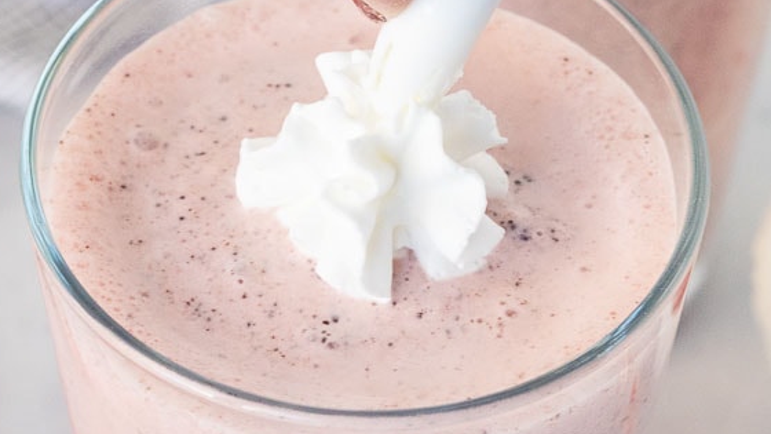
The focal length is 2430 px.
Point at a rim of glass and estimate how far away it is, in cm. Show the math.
Location: (274, 403)
Endpoints: (21, 164), (695, 248)
Size in pixels = √((695 - 21)² + (248 - 164)²) = 679 px
Physical size ≈ 7.9 cm
Distance = focal length · physical size / size in pixels = 2430 · 7.9 / 679 = 28.3 cm
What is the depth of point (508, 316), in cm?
28.2
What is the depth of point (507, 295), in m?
0.284
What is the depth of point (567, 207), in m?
0.294
